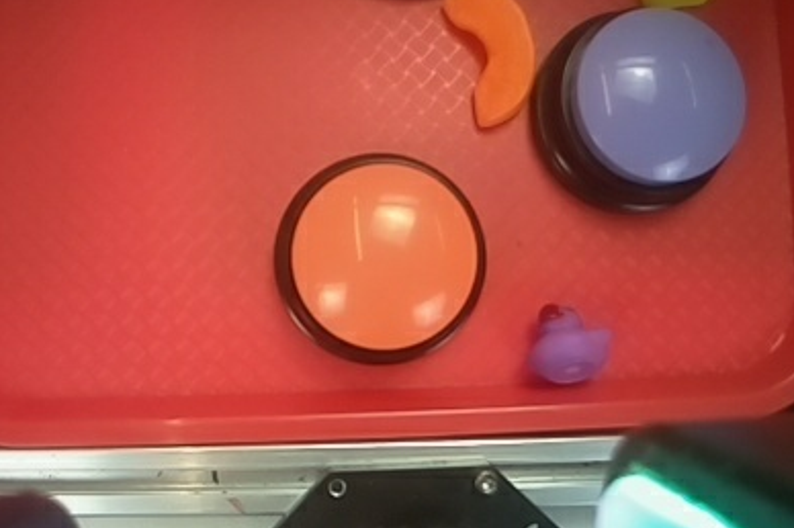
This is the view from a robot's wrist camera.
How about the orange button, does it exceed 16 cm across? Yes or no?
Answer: No.
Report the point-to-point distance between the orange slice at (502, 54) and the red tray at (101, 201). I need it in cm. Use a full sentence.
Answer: Measured point to point, the orange slice and the red tray are 18.2 cm apart.
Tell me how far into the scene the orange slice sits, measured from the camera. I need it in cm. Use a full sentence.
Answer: As far as I can tell, the orange slice is 28.5 cm from the camera.
